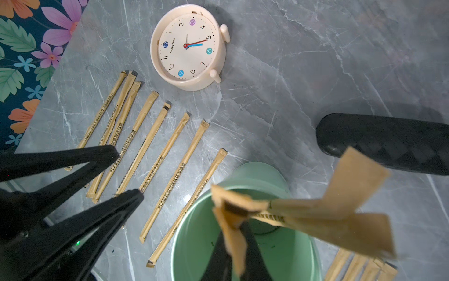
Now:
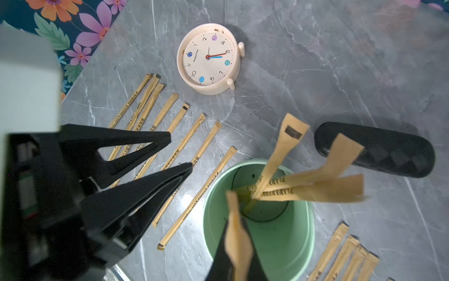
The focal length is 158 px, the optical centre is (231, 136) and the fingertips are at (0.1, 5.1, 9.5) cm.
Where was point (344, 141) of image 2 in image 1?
[358, 160]
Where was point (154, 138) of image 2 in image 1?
[89, 157]
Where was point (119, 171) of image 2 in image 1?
[44, 206]
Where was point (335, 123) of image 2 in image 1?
[341, 114]
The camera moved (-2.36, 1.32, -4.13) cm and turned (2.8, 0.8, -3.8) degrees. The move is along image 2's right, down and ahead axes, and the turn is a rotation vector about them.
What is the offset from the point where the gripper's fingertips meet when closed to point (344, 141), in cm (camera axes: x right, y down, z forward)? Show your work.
Same point in image 1: (358, 160)
Lens distortion: small
Corrected for the turn = (358, 160) rotated by (-2.8, -0.8, 3.8) degrees = (354, 176)
Parallax in y = 176 - 141 = 35 px
Pixels from centre = 176 - 136 = 40 px
Depth = (focal length × move down - pixels from centre × move ahead) / parallax = (158 × 1.32 - 40 × (-4.13)) / 35 = (208.56 - (-165.2)) / 35 = 373.76 / 35 = 10.7 cm
Right of the camera = (x - centre x) × depth / focal length = (344 - 231) × 10.7 / 158 = 7.7 cm
Down from the camera = (y - centre y) × depth / focal length = (141 - 136) × 10.7 / 158 = 0.3 cm
From the fingertips = (right, down, depth) - fingertips = (7.7, 0.3, 10.7) - (0.1, 5.1, 9.5) = (7.6, -4.8, 1.2) cm
Would closing now pinch that exact spot? no
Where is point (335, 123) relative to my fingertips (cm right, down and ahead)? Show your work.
Same point in image 1: (341, 114)
Lens distortion: small
Corrected for the turn = (341, 114) rotated by (-2.8, -0.8, 3.8) degrees = (338, 129)
Parallax in y = 129 - 123 = 6 px, too small to triangulate
Depth by eye ≈ 26.1 cm
Right of the camera = (x - centre x) × depth / focal length = (335 - 231) × 26.1 / 158 = 17.2 cm
Down from the camera = (y - centre y) × depth / focal length = (123 - 136) × 26.1 / 158 = -2.1 cm
From the fingertips = (right, down, depth) - fingertips = (17.2, -2.1, 26.1) - (0.1, 5.1, 9.5) = (17.1, -7.2, 16.6) cm
Would closing now pinch that exact spot? no
